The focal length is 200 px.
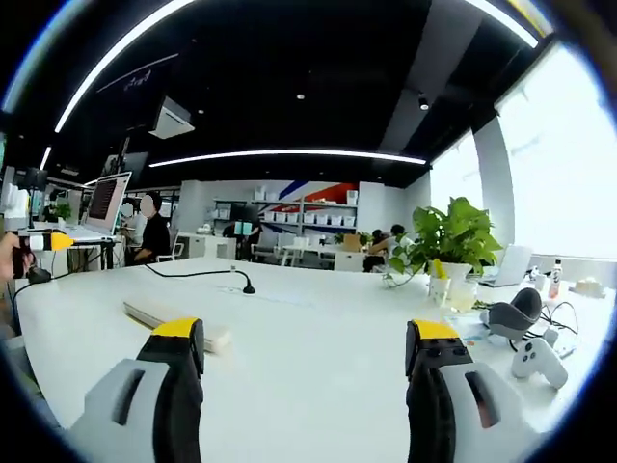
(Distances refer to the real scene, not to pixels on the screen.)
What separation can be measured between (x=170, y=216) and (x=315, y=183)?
14.204 feet

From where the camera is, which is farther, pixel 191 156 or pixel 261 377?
pixel 191 156

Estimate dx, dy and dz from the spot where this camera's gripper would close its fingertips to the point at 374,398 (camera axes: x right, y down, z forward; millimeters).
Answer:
(68, 140, 37)

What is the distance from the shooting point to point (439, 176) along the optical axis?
3.280 meters

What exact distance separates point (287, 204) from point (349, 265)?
2.918 meters

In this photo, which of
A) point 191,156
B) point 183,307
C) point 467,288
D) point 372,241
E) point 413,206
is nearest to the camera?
point 183,307

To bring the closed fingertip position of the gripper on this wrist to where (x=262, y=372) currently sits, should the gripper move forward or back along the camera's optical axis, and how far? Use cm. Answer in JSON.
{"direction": "forward", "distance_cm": 8.6}

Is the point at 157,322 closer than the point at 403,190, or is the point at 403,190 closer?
the point at 157,322

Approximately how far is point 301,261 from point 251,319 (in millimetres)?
4296

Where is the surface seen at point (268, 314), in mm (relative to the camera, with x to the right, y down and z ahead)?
(-84, 189, 422)

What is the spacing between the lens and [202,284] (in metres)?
0.588

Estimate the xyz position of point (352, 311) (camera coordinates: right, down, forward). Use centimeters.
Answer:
(11.9, 20.7, 48.4)

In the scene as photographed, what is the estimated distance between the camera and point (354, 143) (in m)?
3.689

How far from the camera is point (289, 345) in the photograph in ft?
0.974

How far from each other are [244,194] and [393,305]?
543.4 cm

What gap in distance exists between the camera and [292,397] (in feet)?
0.559

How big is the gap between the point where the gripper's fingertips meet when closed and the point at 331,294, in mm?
529

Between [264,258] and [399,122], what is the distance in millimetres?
3885

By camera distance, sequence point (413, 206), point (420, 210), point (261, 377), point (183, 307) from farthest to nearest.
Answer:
point (413, 206) → point (420, 210) → point (183, 307) → point (261, 377)

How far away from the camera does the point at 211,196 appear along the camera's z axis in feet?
17.803

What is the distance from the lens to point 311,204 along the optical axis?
204.66 inches

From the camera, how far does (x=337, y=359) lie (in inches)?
10.29

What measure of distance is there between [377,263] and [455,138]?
2.509 m

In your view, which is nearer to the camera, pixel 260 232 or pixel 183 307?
pixel 183 307

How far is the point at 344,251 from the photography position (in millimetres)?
2997

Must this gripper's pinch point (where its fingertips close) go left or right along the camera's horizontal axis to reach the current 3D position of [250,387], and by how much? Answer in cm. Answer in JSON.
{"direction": "left", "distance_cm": 7.7}

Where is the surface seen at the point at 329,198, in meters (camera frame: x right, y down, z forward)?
(0.607, -0.841, 5.242)
